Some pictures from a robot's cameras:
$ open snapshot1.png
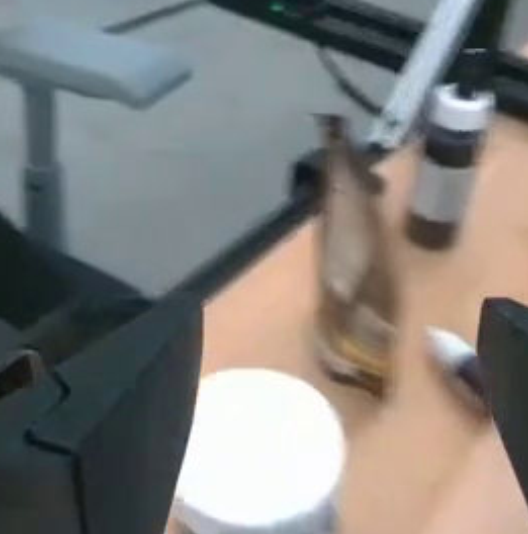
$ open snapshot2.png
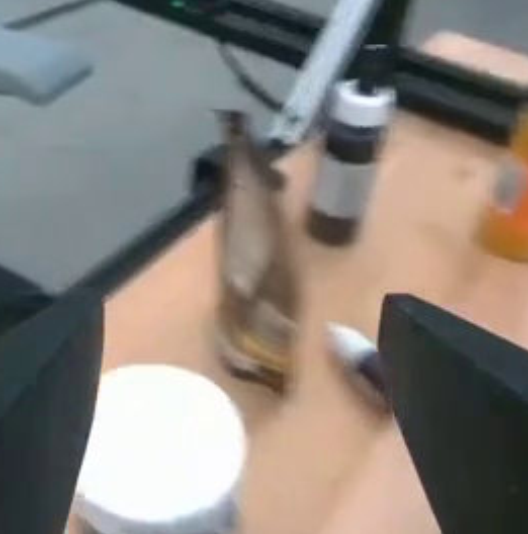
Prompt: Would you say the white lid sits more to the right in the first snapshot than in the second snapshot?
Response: yes

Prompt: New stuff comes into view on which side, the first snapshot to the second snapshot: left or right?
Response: right

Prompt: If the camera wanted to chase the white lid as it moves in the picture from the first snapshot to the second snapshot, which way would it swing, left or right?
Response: left

